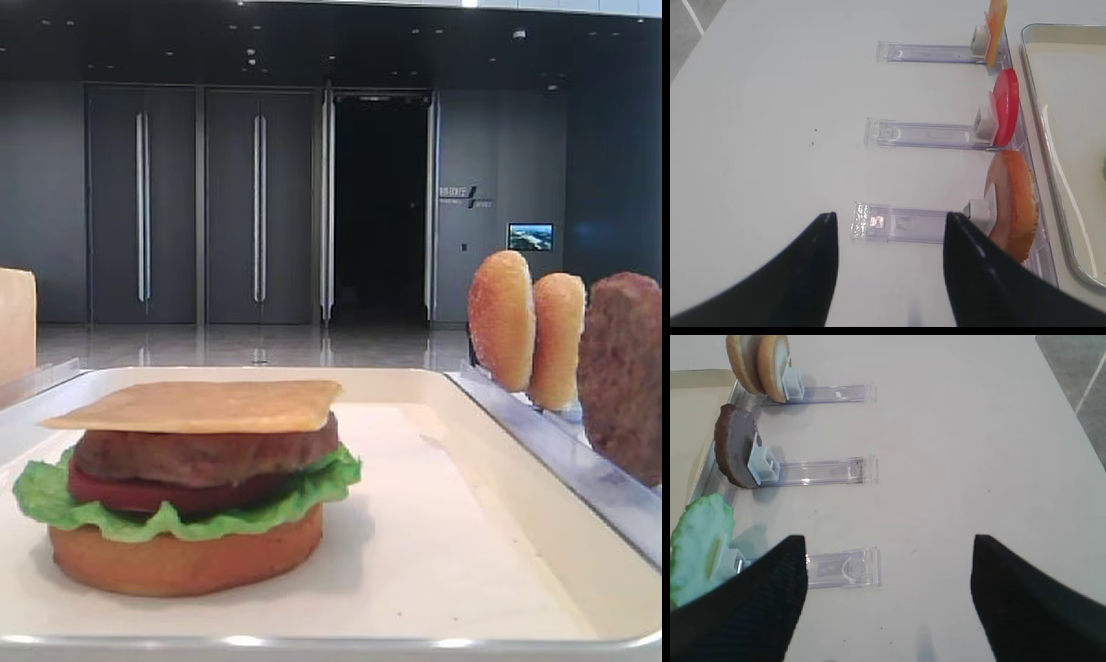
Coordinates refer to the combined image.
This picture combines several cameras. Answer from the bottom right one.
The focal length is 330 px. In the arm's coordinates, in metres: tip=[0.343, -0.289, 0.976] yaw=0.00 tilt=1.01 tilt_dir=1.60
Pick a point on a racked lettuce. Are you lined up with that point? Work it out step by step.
Racked lettuce: at (700, 546)
Going straight down, the gripper lands at: (897, 658)
Gap right in the picture ~ -0.157 m
Gap up in the picture ~ 0.070 m
Picture right, in the arm's axes = (cos(yaw), sin(yaw)) = (cos(0.00), sin(0.00)) = (1.000, 0.000)
Picture up, in the arm's axes = (-sin(yaw), cos(yaw)) = (0.000, 1.000)
Move = gap right * picture right + gap up * picture up = -0.157 * (1.000, 0.000) + 0.070 * (0.000, 1.000) = (-0.157, 0.070) m
Goal = tip + move = (0.343, -0.289) + (-0.157, 0.070) = (0.186, -0.219) m
Length of the move = sqrt((-0.157)**2 + 0.070**2) = 0.172 m
Lined up (within 0.02 m)? 0.172 >= 0.02, so no
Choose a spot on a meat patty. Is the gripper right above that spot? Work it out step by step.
Meat patty: at (735, 447)
Going straight down, the gripper lands at: (897, 658)
Gap right in the picture ~ -0.162 m
Gap up in the picture ~ 0.183 m
Picture right, in the arm's axes = (cos(yaw), sin(yaw)) = (cos(0.00), sin(0.00)) = (1.000, 0.000)
Picture up, in the arm's axes = (-sin(yaw), cos(yaw)) = (0.000, 1.000)
Move = gap right * picture right + gap up * picture up = -0.162 * (1.000, 0.000) + 0.183 * (0.000, 1.000) = (-0.162, 0.183) m
Goal = tip + move = (0.343, -0.289) + (-0.162, 0.183) = (0.181, -0.106) m
Length of the move = sqrt((-0.162)**2 + 0.183**2) = 0.244 m
Lined up (within 0.02 m)? 0.244 >= 0.02, so no
